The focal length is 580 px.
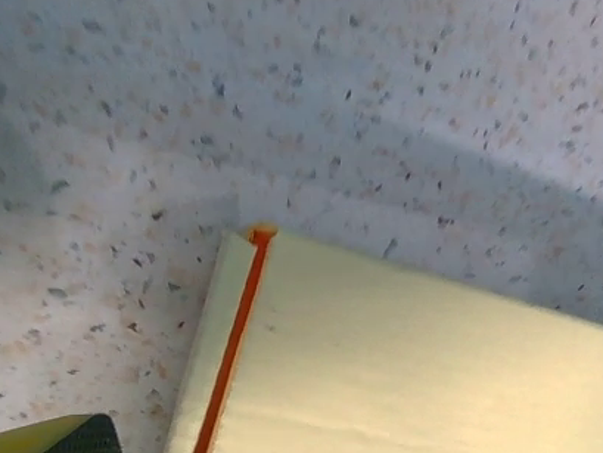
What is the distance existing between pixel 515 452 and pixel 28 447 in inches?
3.74

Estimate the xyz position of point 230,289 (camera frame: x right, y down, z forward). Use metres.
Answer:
(-0.013, 0.012, 0.109)

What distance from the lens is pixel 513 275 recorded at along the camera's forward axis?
16.9 centimetres

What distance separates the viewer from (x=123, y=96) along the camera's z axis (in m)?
0.149

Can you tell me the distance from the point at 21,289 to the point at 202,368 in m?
0.060

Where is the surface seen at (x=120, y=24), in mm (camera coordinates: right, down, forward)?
(-45, -50, 150)

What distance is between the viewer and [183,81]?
0.152m

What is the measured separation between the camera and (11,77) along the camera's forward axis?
0.144 metres

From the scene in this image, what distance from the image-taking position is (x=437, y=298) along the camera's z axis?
0.118 meters

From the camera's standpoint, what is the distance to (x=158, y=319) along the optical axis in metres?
0.149

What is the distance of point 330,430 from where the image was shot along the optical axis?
0.369ft

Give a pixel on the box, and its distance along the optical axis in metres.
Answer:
(469,430), 0.119 metres

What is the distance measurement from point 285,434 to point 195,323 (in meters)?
0.049

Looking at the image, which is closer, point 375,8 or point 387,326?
point 387,326

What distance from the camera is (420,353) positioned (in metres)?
0.117

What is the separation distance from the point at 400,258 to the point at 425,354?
48 millimetres

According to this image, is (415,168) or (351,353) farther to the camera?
(415,168)
